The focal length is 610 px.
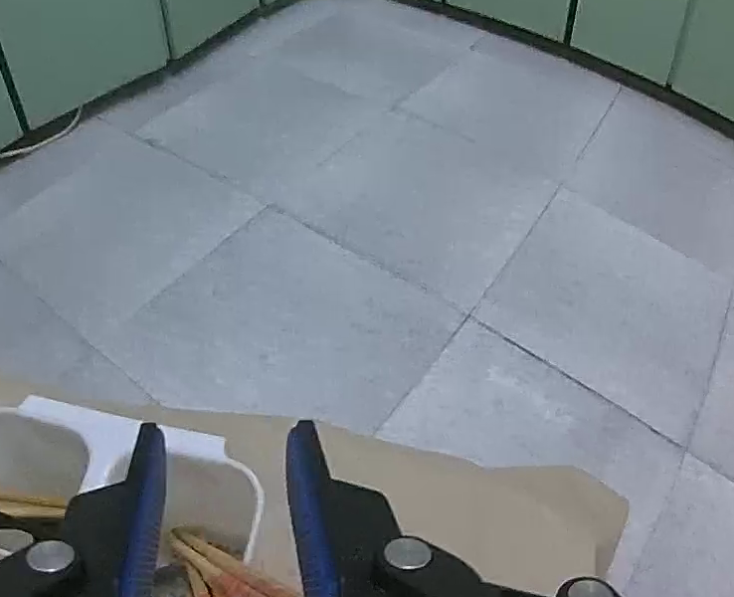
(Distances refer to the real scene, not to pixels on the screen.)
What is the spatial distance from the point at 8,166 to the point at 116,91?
1.368 ft

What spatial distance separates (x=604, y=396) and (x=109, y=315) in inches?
37.29

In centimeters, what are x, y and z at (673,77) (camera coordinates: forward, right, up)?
(168.0, 101.1, 66.8)

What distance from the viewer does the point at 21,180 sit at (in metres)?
1.353

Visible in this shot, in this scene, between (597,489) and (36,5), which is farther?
(36,5)

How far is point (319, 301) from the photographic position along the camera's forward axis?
116.2 cm

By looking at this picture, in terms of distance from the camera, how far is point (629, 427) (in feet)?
3.356

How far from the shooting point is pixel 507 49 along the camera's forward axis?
189.6 cm

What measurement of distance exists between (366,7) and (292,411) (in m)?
1.646

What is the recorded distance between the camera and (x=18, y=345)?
1.034 meters

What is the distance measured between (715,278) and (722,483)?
0.518 metres

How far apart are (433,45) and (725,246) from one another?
1102 millimetres

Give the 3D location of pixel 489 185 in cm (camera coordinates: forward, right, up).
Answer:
(141.9, 29.8, 26.1)

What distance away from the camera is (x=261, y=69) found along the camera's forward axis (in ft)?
5.662

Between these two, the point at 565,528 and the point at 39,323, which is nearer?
the point at 565,528

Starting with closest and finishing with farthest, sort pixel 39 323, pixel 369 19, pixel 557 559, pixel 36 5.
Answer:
1. pixel 557 559
2. pixel 39 323
3. pixel 36 5
4. pixel 369 19

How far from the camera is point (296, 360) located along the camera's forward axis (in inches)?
42.17

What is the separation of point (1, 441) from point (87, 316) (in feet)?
2.979

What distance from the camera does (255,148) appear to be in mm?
1463

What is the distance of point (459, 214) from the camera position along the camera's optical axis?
1344 millimetres

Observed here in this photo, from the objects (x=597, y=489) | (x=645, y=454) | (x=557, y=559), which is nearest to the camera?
(x=557, y=559)

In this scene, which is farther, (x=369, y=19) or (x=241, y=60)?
(x=369, y=19)

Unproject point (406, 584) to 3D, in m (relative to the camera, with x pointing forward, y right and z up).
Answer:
(0.080, 0.007, -0.040)
